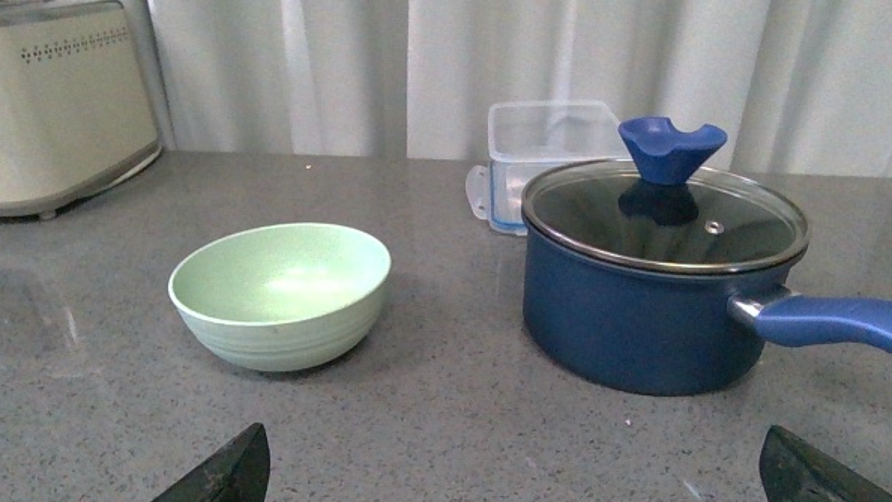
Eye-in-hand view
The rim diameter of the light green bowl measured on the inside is 13 centimetres.
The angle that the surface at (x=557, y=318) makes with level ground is 86 degrees.
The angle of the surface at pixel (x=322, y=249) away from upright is 18 degrees.
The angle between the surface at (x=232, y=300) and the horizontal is 61 degrees.
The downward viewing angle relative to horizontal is 26 degrees.
